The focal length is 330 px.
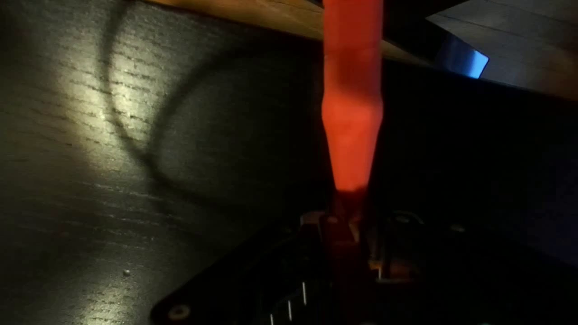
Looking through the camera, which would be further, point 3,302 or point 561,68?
point 561,68

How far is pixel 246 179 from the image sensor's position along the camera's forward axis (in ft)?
0.549

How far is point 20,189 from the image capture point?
0.160 m

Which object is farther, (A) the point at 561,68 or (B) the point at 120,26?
(A) the point at 561,68

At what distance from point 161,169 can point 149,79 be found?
1.69 inches

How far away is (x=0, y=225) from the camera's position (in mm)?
164

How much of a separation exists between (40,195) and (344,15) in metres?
0.162

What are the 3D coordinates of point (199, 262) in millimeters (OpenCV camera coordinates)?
(-49, 53, 177)

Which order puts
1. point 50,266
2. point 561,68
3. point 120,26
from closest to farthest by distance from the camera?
1. point 120,26
2. point 50,266
3. point 561,68

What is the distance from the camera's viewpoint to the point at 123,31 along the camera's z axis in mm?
146

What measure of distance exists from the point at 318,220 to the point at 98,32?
12.5 cm

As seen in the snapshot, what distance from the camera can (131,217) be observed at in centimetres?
16.8

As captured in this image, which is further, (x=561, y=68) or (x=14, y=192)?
(x=561, y=68)

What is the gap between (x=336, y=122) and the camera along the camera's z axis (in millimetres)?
136

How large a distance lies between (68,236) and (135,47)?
3.96 inches

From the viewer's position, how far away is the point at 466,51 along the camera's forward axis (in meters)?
0.792

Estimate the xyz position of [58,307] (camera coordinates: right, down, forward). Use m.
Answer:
(-0.124, 0.076, 0.177)

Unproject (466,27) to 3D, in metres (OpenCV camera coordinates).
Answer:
(0.451, -0.354, 0.854)

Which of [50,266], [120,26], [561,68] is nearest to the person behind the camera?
[120,26]

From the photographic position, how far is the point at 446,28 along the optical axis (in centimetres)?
85.2

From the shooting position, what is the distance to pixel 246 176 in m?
0.167

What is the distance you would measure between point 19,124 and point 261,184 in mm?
114

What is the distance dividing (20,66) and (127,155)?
58 mm
